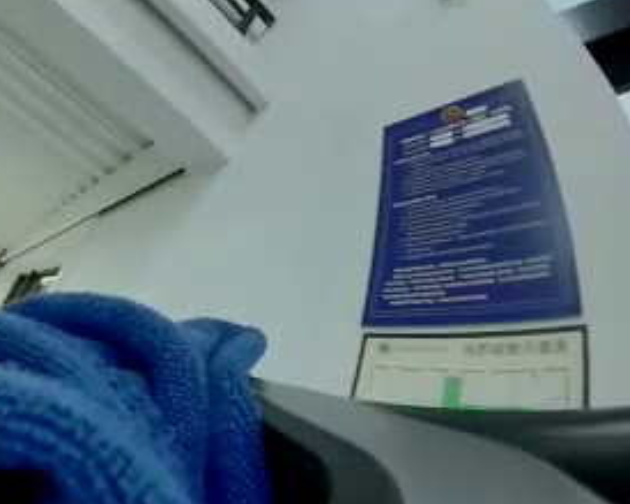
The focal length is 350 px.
Operator: how far away is pixel (178, 141) from the camera in this shot
Robot: The camera sees pixel (178, 141) at a depth of 1.168 metres.
Operator: Pixel (461, 295) vs pixel (237, 143), which is nearer the lens?
Robot: Of pixel (237, 143) and pixel (461, 295), the one nearer the lens is pixel (461, 295).
Operator: how far is it pixel (90, 265) to pixel (408, 21)
Robot: The 3D distance between pixel (90, 265) and pixel (408, 21) comes to 1.699 metres.
Operator: At what distance from the camera does pixel (210, 67) appear?
Robot: Along the camera's viewing axis, pixel (210, 67) is 1.176 metres out.
Operator: From the camera's point of view, is pixel (90, 265) or pixel (408, 21) farther away?
Robot: Comparing pixel (90, 265) and pixel (408, 21), the more distant object is pixel (90, 265).
Operator: How far is it from pixel (97, 26) over to pixel (237, 143)?
Robot: Measured point to point, pixel (97, 26) and pixel (237, 143) are 0.648 metres apart.
Operator: What is the depth value of pixel (97, 26)?
Robot: The z-distance from the camera to pixel (97, 26) is 0.790 metres.
